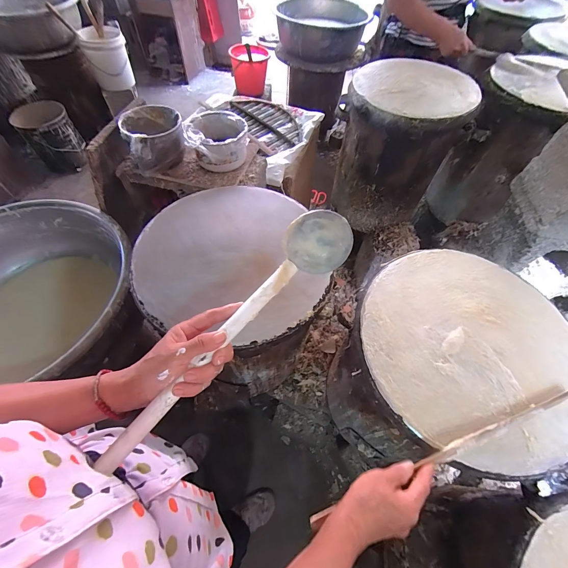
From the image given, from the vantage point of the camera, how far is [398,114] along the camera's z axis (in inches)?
30.80

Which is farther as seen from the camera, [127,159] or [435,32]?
[435,32]

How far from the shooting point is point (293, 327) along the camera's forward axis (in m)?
0.50

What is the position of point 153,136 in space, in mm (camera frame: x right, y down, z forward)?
(-305, -343, 664)

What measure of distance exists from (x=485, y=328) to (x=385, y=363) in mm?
189

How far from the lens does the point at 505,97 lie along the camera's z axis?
865mm

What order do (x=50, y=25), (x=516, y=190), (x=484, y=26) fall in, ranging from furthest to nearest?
(x=50, y=25), (x=484, y=26), (x=516, y=190)

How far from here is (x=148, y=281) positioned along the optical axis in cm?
51.9

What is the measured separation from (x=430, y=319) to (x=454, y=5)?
1.27 meters

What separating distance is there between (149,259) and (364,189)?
2.634 feet

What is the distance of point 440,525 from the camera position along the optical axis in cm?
55.6

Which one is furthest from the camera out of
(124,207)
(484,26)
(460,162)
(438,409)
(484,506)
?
(484,26)

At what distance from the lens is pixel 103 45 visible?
1590mm

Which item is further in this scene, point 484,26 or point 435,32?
point 484,26

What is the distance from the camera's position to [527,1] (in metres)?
1.26

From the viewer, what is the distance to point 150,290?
50.8 centimetres

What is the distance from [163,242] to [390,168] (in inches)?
29.58

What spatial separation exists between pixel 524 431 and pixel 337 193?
3.262ft

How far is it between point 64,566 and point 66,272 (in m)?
0.94

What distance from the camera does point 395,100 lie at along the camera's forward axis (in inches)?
32.18

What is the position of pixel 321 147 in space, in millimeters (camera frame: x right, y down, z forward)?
(287, -1030, 2151)

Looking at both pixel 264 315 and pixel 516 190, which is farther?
pixel 516 190

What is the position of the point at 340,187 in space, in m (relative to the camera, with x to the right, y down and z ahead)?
(0.230, -0.390, 1.154)
